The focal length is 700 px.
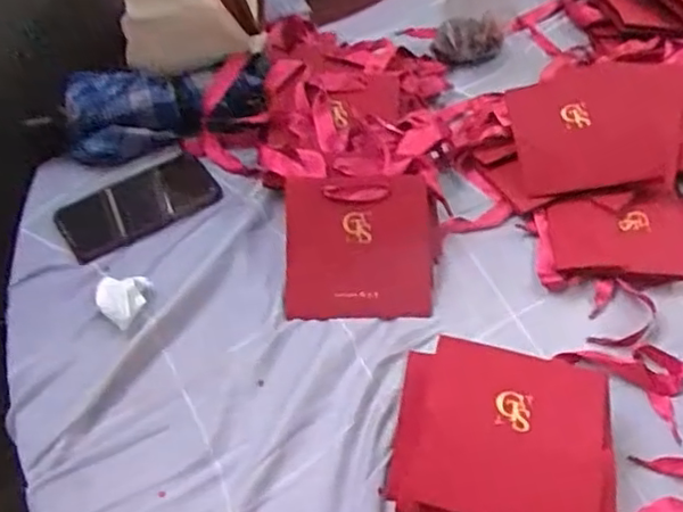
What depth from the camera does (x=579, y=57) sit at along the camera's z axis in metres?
0.888

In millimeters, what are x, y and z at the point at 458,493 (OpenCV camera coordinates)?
(89, 181, 534)

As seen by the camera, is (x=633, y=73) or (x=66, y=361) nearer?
(x=66, y=361)

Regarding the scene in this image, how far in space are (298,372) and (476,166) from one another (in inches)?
12.62

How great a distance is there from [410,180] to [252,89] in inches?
8.51

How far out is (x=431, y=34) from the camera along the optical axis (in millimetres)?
920

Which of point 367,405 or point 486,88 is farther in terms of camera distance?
point 486,88

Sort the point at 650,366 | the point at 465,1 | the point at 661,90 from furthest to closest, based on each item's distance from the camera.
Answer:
the point at 465,1, the point at 661,90, the point at 650,366

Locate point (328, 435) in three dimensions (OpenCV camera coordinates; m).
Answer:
(-0.011, 0.155, 0.603)

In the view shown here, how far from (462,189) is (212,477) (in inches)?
16.04

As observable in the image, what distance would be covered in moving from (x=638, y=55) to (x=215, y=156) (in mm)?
527

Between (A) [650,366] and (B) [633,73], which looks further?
(B) [633,73]

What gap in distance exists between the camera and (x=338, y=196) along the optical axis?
692mm

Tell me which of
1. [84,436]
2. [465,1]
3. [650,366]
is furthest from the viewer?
[465,1]

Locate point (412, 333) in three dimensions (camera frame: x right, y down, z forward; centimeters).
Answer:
(6.8, 7.5, 67.0)

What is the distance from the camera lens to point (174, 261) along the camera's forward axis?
2.288ft

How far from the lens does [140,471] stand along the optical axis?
579 millimetres

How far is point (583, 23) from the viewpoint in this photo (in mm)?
958

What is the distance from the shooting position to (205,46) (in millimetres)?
795

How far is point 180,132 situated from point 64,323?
0.806 feet

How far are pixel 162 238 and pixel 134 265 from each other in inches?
1.51

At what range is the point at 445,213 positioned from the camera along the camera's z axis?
0.739 metres

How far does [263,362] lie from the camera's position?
64.3 centimetres
